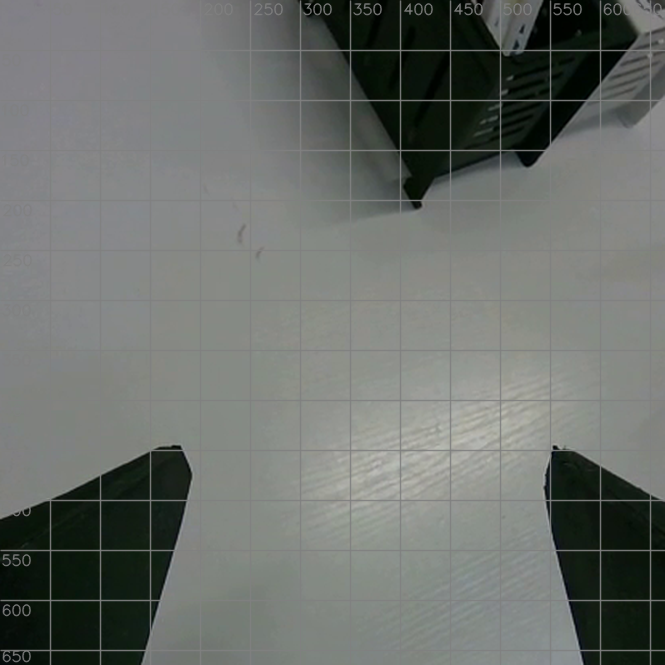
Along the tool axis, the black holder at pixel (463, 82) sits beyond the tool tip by 10.3 inches.
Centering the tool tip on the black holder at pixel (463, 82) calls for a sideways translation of 2.0 inches right.
